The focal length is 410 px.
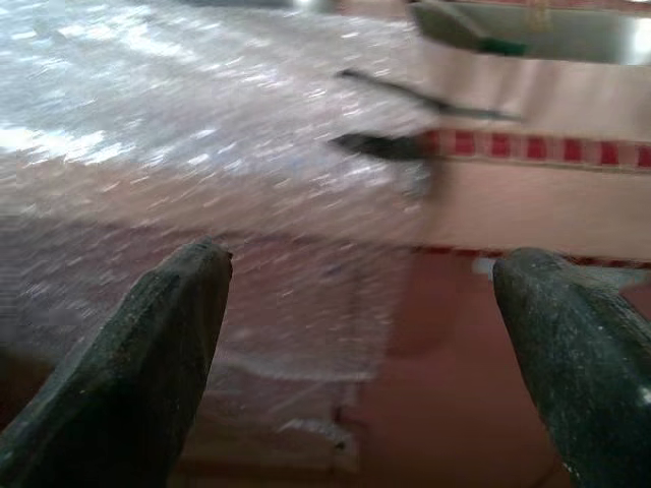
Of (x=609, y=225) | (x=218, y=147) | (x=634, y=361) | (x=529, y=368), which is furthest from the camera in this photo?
(x=609, y=225)

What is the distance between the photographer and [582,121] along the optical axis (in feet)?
0.879

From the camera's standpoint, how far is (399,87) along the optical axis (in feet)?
0.825

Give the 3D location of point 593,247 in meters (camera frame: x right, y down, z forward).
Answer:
(0.182, 0.006, 0.268)

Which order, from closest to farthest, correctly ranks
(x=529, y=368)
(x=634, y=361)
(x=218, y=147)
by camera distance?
1. (x=634, y=361)
2. (x=529, y=368)
3. (x=218, y=147)

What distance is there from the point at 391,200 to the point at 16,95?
22.7 centimetres

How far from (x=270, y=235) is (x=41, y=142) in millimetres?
138

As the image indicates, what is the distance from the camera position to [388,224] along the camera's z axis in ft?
0.798

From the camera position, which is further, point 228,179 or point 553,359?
point 228,179

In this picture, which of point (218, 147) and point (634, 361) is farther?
point (218, 147)

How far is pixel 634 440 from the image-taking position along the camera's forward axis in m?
0.057

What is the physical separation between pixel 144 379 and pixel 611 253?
0.306 m

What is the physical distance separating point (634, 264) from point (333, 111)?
23.7 centimetres

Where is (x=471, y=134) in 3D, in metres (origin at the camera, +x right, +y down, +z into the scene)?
(0.087, -0.061, 0.237)

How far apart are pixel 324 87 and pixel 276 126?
42mm

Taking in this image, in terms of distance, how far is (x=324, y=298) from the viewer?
30.3 centimetres

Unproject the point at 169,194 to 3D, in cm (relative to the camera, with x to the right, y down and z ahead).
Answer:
(-8.9, -2.5, 23.4)

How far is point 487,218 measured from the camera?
0.253m

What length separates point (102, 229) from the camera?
26.5 cm

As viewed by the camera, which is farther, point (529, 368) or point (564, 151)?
point (564, 151)

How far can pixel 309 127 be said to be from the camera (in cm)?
22.5

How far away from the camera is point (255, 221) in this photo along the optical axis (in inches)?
9.69
